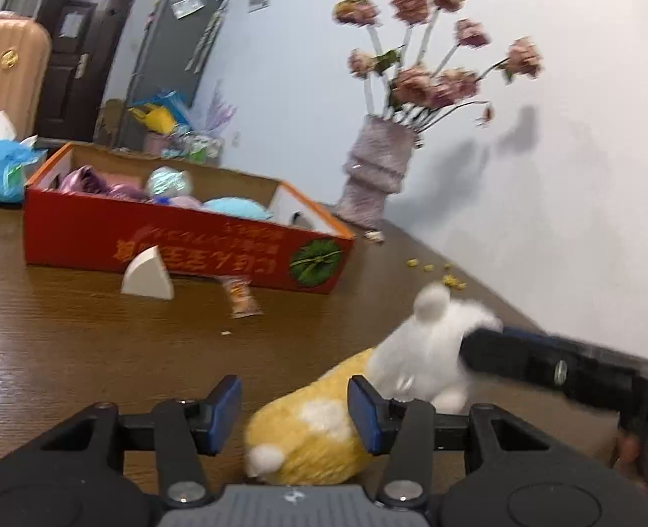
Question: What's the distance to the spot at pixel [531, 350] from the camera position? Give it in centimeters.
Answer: The spot at pixel [531, 350] sits about 11.5cm away.

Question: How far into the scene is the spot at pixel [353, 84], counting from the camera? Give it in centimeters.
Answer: Somewhere near 122.3cm.

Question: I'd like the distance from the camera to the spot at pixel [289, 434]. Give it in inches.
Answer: Maybe 5.7in.

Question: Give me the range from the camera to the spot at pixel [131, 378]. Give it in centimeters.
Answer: Maybe 19.8cm.

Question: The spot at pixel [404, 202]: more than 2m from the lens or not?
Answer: nope

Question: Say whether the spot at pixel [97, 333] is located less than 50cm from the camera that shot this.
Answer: yep

